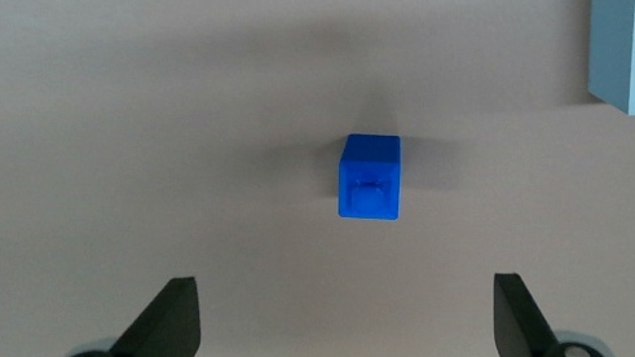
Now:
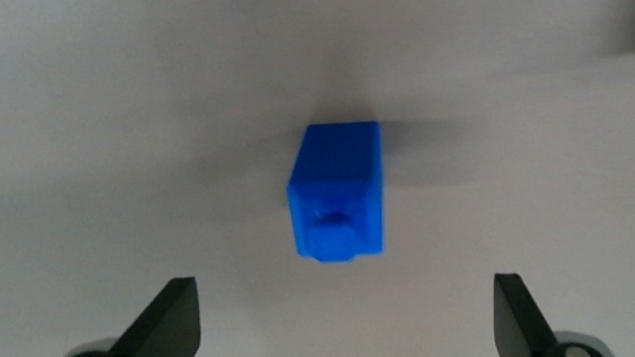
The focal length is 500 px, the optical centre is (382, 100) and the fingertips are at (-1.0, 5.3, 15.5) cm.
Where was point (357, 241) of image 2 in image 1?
[384, 204]
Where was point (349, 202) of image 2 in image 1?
[381, 176]
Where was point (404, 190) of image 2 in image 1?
[414, 191]
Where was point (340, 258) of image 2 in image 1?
[371, 214]
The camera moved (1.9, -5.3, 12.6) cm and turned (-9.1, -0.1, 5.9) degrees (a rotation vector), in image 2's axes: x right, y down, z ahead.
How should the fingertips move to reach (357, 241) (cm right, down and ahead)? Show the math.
In image 1: (384, 204)
Lens distortion: small
With the camera's turn undone = (384, 204) rotated by (9.1, 0.1, -5.9) degrees = (391, 122)
Disparity in y = 122 − 241 = -119 px
Pixels from centre = 122 − 100 = 22 px
Depth = (focal length × move down − pixels from centre × move ahead) ÷ disparity = (500 × (-5.3) − 22 × 12.6) ÷ (-119) = (-2650 − 277.2) ÷ (-119) = -2927.2 ÷ (-119) = 24.6 cm
Right of the camera = (x − centre x) × depth ÷ focal length = (357 − 382) × 24.6 ÷ 500 = -1.2 cm
Down from the camera = (y − centre y) × depth ÷ focal length = (241 − 100) × 24.6 ÷ 500 = 6.9 cm
From the fingertips = (right, down, depth) − fingertips = (-1.2, 6.9, 24.6) − (-1.0, 5.3, 15.5) = (-0.2, 1.6, 9.1) cm
If I closed now, would that point be between the fingertips? no
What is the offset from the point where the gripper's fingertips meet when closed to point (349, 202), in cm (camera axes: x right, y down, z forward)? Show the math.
In image 1: (381, 176)
Lens distortion: small
With the camera's turn undone = (381, 176) rotated by (9.1, 0.1, -5.9) degrees = (386, 96)
Disparity in y = 96 − 202 = -106 px
Pixels from centre = 96 − 100 = -4 px
Depth = (focal length × move down − pixels from centre × move ahead) ÷ disparity = (500 × (-5.3) − (-4) × 12.6) ÷ (-106) = (-2650 − (-50.4)) ÷ (-106) = -2599.6 ÷ (-106) = 24.5 cm
Right of the camera = (x − centre x) × depth ÷ focal length = (349 − 382) × 24.5 ÷ 500 = -1.6 cm
Down from the camera = (y − centre y) × depth ÷ focal length = (202 − 100) × 24.5 ÷ 500 = 5.0 cm
From the fingertips = (right, down, depth) − fingertips = (-1.6, 5.0, 24.5) − (-1.0, 5.3, 15.5) = (-0.6, -0.3, 9.0) cm
If I closed now, would that point be between the fingertips? no
